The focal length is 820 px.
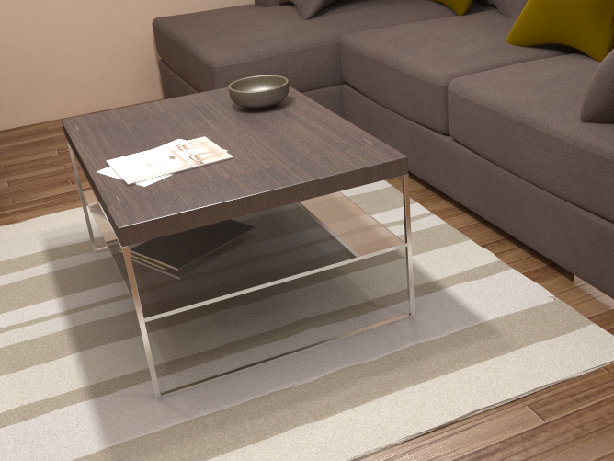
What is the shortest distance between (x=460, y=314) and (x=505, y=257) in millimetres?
435

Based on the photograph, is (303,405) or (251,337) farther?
(251,337)

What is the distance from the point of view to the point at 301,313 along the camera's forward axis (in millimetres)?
2724

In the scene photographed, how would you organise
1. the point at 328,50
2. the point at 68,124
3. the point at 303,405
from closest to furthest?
the point at 303,405 < the point at 68,124 < the point at 328,50

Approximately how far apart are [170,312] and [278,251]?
425 mm

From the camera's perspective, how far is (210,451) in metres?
2.14

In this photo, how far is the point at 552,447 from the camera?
6.66 ft

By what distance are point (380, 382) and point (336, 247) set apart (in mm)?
455

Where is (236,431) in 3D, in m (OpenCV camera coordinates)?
(-0.19, 0.54, 2.20)

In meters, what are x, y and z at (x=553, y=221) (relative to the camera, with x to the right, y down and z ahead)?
(0.83, -0.03, 2.70)

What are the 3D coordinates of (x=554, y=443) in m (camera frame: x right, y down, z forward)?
(0.63, 0.54, 2.04)

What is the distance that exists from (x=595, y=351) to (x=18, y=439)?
166 centimetres

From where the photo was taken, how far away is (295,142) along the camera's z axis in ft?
8.54

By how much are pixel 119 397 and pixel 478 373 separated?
1.05 metres

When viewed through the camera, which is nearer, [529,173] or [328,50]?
[529,173]

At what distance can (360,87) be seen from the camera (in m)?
3.87

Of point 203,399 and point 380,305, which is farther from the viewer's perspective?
point 380,305

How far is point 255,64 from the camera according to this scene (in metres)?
3.88

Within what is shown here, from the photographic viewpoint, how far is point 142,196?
2312 mm

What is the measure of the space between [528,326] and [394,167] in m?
0.66

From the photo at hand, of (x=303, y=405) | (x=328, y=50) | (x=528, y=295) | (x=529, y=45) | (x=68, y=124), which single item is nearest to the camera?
(x=303, y=405)

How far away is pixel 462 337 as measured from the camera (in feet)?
8.19

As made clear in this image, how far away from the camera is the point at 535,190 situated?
9.06 feet
